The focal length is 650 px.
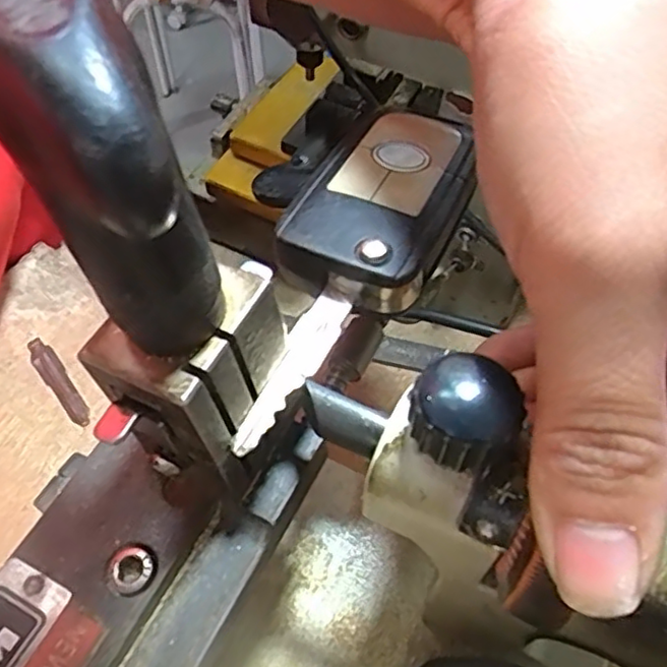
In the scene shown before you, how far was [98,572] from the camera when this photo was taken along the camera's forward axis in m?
0.136

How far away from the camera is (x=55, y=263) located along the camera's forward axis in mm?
319

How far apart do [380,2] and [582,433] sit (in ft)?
0.339

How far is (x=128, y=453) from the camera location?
15.0 centimetres

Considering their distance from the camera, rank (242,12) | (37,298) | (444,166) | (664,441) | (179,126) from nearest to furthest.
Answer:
(664,441), (444,166), (37,298), (242,12), (179,126)

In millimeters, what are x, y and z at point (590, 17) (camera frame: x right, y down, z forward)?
(36, -44, 90)

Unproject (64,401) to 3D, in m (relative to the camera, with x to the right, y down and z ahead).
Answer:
(-0.114, 0.029, 0.276)

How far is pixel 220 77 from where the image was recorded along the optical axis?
166.0 centimetres

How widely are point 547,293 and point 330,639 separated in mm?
130

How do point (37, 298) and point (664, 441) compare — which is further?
point (37, 298)

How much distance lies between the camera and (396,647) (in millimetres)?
179

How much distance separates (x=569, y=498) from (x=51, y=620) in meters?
0.104

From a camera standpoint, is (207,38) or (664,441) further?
(207,38)

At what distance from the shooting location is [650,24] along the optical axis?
89 mm

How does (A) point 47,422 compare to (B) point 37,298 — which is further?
(B) point 37,298

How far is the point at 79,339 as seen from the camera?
0.294m

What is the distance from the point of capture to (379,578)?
0.189 meters

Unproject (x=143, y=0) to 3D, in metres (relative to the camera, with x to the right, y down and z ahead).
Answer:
(-0.367, -0.645, 1.257)

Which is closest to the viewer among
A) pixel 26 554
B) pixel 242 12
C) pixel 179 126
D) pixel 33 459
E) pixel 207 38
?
pixel 26 554

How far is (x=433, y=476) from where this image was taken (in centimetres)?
11.7

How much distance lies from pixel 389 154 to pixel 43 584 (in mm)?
125

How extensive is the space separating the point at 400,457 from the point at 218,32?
1699mm
